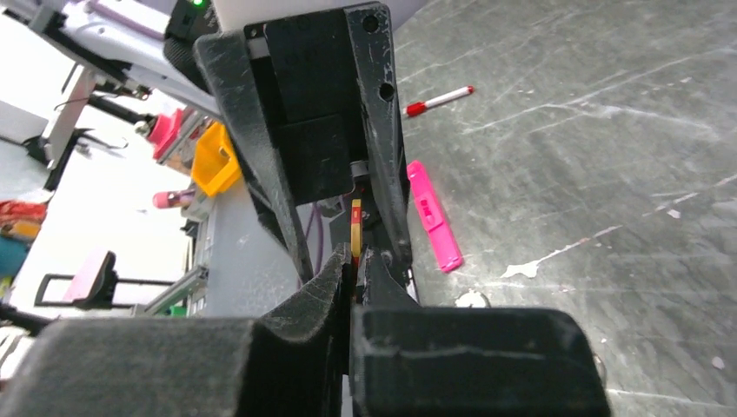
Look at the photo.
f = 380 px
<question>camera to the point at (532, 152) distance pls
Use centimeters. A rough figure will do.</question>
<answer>41 centimeters or so.</answer>
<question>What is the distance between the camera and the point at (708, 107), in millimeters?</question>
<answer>Somewhere near 316 millimeters.</answer>
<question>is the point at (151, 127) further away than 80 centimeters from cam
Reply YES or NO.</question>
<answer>YES</answer>
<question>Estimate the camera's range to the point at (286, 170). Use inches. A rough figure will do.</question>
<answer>The camera is 8 inches from the point at (286, 170).</answer>
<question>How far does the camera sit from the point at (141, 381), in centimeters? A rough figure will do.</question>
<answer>Roughly 3 centimeters.</answer>
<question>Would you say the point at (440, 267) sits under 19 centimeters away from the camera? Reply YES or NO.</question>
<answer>NO</answer>
